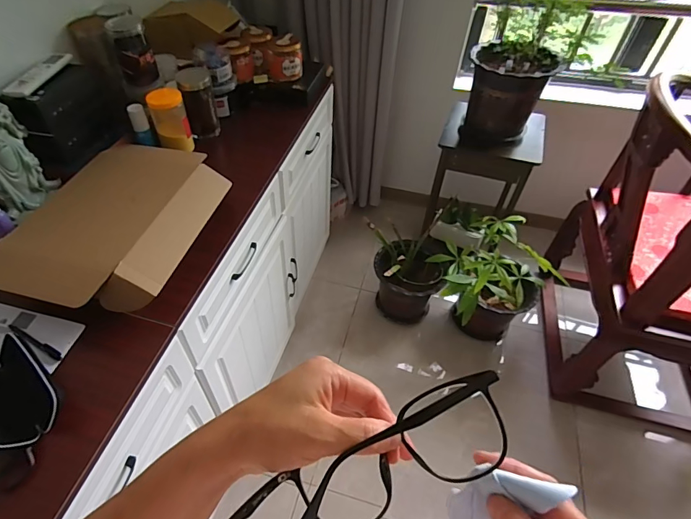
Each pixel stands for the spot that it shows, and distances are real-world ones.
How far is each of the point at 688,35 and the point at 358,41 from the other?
1053 mm

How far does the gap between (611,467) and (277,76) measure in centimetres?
158.5

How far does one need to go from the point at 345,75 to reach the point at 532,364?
1.310 m

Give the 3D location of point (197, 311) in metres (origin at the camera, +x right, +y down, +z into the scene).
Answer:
(-0.285, 0.100, 0.751)

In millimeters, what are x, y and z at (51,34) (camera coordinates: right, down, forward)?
(-693, -529, 888)

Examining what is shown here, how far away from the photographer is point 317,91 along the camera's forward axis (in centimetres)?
120.4

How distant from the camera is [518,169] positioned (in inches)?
58.07

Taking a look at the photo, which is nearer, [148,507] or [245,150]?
[148,507]

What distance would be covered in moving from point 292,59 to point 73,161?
65.6 centimetres

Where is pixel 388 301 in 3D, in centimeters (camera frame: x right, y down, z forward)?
(16.4, 16.8, 165.4)

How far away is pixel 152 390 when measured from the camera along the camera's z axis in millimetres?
644

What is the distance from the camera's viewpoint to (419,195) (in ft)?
6.377

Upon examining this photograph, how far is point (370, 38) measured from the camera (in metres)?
1.504

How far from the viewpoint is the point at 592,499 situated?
1.308 meters

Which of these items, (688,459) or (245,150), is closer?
(245,150)

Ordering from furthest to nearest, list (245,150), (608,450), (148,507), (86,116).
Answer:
1. (608,450)
2. (245,150)
3. (86,116)
4. (148,507)

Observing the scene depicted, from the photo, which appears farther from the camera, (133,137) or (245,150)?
(245,150)

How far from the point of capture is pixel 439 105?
5.654ft

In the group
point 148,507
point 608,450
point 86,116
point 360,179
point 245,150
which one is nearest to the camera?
point 148,507

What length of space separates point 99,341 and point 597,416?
60.30 inches

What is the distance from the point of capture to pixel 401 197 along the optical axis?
1976 millimetres

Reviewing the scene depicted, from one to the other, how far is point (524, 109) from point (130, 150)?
115.9 cm

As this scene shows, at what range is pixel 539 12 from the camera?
1190 millimetres
